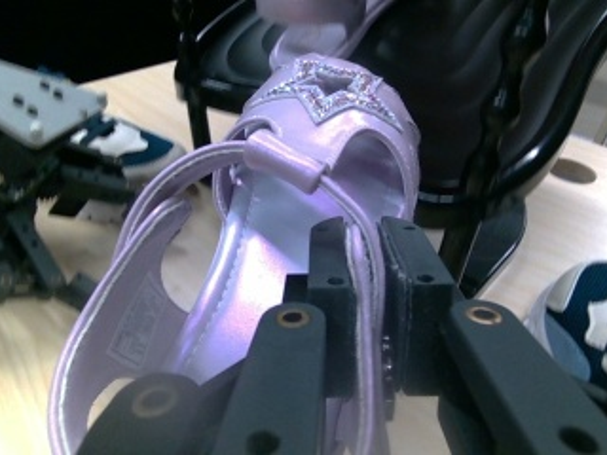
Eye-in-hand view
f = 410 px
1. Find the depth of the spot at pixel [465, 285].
about 267 millimetres
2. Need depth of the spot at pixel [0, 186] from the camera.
about 231 millimetres
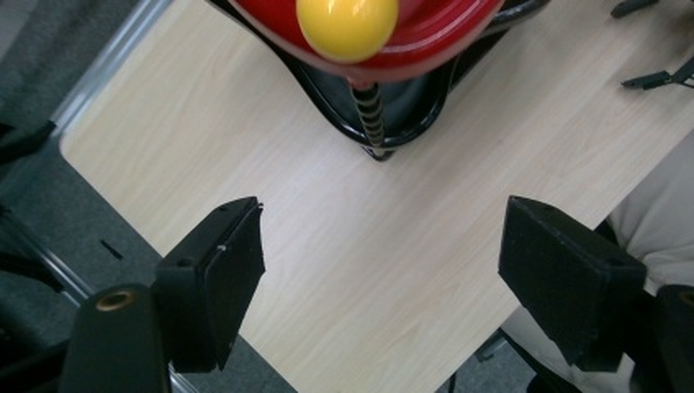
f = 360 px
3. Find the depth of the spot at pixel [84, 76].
about 1096 millimetres
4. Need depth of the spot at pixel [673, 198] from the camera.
about 499 millimetres
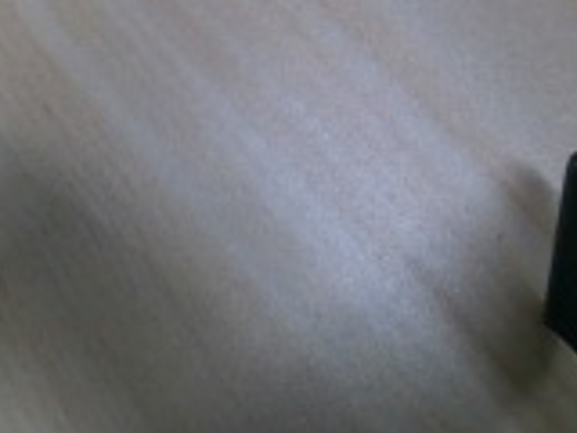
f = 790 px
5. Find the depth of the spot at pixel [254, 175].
about 105 millimetres
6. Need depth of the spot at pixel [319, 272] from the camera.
about 105 millimetres
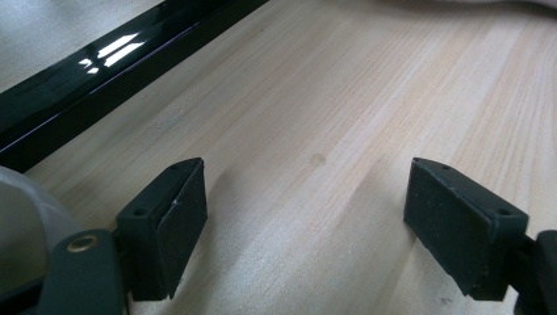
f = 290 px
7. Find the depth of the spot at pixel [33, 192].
about 76 millimetres
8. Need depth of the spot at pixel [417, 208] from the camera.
about 83 millimetres
